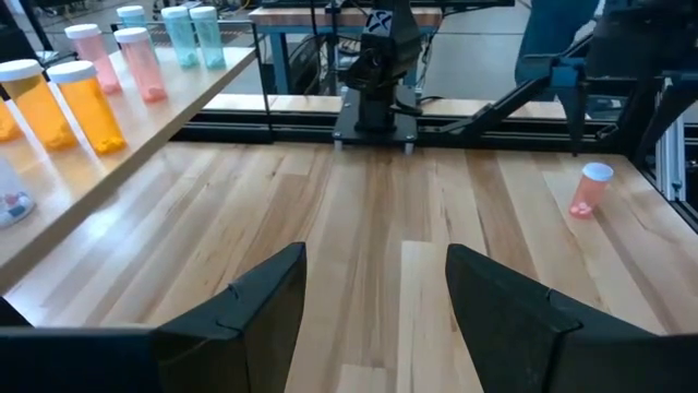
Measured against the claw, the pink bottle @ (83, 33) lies left.
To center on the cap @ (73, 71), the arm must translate left.
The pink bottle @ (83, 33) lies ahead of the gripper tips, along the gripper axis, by 269 millimetres.
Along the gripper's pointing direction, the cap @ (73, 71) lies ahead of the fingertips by 148 millimetres.
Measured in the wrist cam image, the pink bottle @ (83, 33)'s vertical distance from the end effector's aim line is 91 millimetres up.
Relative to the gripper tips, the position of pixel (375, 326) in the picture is lower.
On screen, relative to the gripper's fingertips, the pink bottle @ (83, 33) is higher.
